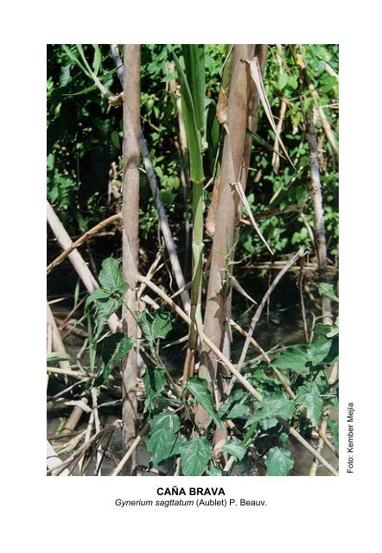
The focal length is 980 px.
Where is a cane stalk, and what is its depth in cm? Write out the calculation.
Position in the image: (196, 179)
Endpoints: (186, 381), (194, 44)
Apparent span = sqrt((194 - 186)^2 + (381 - 44)^2) = 337 px
Real span: about 77.8 cm
Distance = focal length * real span / apparent span = 980 * 77.8 / 337 = 226.2 cm
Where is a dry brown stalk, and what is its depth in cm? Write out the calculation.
Position in the image: (129, 238)
Endpoints: (129, 473), (132, 44)
Apparent span = sqrt((132 - 129)^2 + (473 - 44)^2) = 429 px
Real span: about 103.1 cm
Distance = focal length * real span / apparent span = 980 * 103.1 / 429 = 235.5 cm
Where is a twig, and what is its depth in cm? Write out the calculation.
Position in the image: (157, 200)
Endpoints: (113, 44), (188, 311)
Apparent span = sqrt((188 - 113)^2 + (311 - 44)^2) = 277 px
Real span: about 74.8 cm
Distance = focal length * real span / apparent span = 980 * 74.8 / 277 = 264.6 cm
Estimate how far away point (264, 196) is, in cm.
385.9
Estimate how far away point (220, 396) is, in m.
2.48
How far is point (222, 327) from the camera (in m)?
2.41
